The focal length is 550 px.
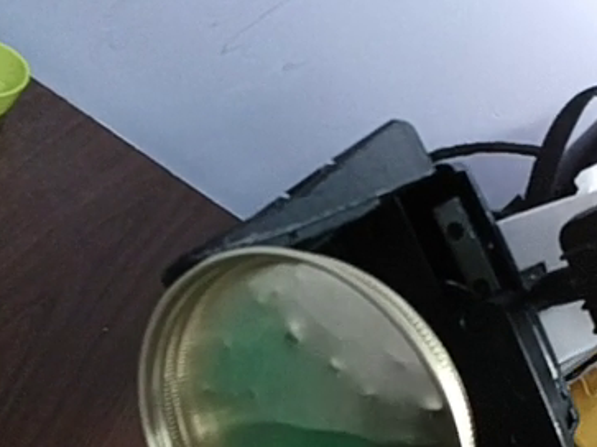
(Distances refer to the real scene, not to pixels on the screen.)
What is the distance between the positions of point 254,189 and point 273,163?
0.05 meters

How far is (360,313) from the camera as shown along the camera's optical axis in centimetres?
10.4

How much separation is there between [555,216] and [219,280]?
111 millimetres

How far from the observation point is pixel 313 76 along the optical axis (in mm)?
615

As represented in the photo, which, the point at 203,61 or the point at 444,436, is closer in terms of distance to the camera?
the point at 444,436

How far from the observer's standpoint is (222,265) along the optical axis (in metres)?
0.12

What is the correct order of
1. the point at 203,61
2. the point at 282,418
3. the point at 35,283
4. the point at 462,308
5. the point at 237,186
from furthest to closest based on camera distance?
the point at 237,186 > the point at 203,61 > the point at 35,283 > the point at 462,308 > the point at 282,418

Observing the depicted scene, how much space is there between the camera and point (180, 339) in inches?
5.17

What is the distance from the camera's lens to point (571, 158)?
0.21m

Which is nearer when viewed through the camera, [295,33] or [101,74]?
[295,33]

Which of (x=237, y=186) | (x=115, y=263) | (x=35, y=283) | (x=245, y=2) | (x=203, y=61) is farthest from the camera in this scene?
(x=237, y=186)

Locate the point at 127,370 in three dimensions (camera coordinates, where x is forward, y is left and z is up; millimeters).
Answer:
(413, 137, -113)

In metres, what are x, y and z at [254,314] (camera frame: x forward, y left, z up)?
(0.120, 0.010, -0.020)

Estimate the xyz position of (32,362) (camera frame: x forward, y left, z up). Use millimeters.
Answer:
(370, 199, -97)

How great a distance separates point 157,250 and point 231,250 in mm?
433

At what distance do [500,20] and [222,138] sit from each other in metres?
0.35

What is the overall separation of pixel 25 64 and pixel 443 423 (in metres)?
0.57

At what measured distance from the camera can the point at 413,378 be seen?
0.10 m

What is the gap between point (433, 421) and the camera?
3.79 inches

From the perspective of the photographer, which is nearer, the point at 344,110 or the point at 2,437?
the point at 2,437

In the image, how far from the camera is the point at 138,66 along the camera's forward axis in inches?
25.79

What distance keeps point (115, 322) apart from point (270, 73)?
1.096 ft

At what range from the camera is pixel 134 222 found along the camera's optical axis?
1.754ft
